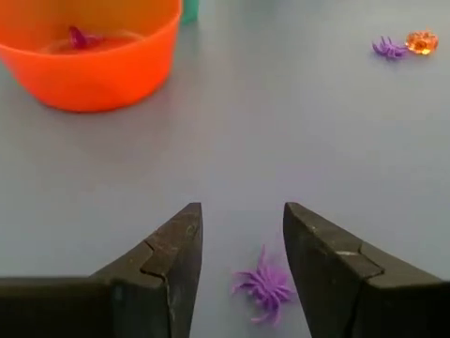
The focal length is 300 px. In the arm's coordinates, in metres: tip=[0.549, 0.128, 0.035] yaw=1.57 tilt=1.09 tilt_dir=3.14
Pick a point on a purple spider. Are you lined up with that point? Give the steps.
Purple spider: at (264, 281)
Going straight down, the gripper lands at: (235, 259)
Error right in the image ≈ 0.011 m
Error up in the image ≈ -0.010 m
Image right, in the arm's axes = (cos(yaw), sin(yaw)) = (cos(1.57), sin(1.57)) = (0.001, 1.000)
Image up, in the arm's axes = (-sin(yaw), cos(yaw)) = (-1.000, 0.001)
Move = error right × image right + error up × image up = 0.011 × (0.001, 1.000) + (-0.010) × (-1.000, 0.001) = (0.010, 0.011) m
Goal = tip + move = (0.549, 0.128) + (0.010, 0.011) = (0.559, 0.139) m
Length of the move = √(0.010² + 0.011²) = 0.015 m
Lined up (within 0.02 m)? 0.015 < 0.02, so yes
